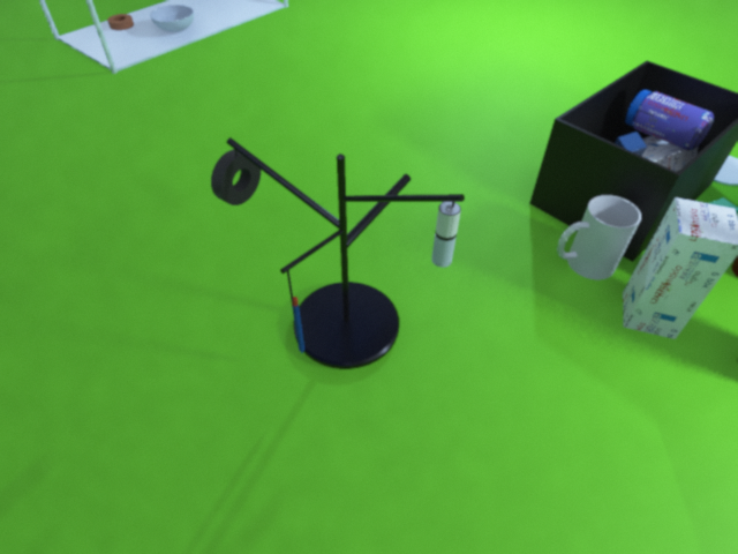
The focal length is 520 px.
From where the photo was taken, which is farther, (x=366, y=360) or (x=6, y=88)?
(x=6, y=88)

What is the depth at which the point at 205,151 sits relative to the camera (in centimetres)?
104.6

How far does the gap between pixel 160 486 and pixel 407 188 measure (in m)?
0.630

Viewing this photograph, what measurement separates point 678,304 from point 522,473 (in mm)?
314

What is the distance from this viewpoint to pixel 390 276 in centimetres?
82.1

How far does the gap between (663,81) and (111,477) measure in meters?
1.075

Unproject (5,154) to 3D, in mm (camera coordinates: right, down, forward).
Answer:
(-717, -242, 1035)

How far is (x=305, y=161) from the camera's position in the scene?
3.372ft

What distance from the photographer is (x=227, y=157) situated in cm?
65.8

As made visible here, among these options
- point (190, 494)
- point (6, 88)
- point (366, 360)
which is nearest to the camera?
point (190, 494)

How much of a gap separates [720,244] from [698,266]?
0.040 meters

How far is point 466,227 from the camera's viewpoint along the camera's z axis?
35.40 inches

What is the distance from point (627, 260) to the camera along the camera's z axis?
0.850 meters

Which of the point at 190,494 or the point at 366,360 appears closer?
the point at 190,494

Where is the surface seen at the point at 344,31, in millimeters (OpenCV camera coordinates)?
(-68, -673, 1440)

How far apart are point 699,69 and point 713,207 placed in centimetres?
87.2

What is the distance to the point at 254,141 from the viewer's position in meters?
1.073

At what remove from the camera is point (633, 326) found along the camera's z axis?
74.9 cm

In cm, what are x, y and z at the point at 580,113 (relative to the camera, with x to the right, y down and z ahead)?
(35.0, -27.0, 86.8)

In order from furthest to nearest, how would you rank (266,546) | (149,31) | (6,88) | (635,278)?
(149,31)
(6,88)
(635,278)
(266,546)

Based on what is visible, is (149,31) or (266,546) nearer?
(266,546)

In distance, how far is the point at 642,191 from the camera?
773mm

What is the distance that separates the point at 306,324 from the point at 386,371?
0.430 feet
